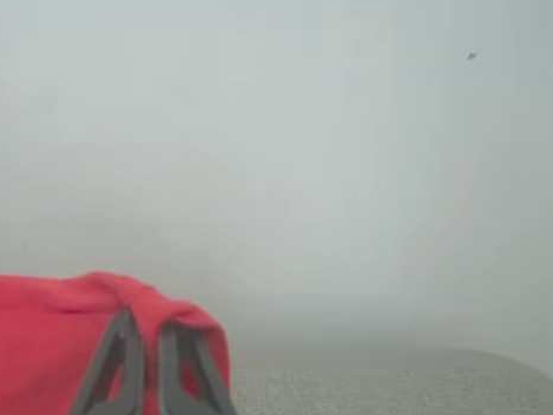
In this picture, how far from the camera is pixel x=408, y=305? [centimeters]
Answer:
62.1 cm
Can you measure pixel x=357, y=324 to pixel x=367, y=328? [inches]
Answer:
0.4 in
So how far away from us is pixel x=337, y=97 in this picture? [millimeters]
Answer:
510 mm
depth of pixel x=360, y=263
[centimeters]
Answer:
59.0 cm
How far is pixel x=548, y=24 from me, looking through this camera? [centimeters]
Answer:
50.1 cm
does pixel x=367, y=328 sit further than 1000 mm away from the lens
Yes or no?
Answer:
no
